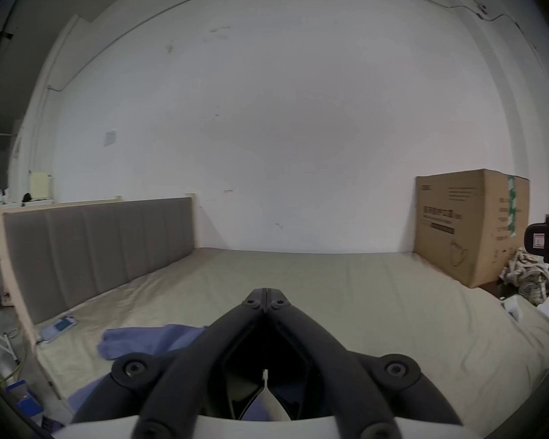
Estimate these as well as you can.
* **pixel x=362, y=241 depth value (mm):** 1138
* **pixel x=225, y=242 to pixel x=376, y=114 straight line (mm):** 1333
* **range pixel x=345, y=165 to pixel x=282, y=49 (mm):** 972
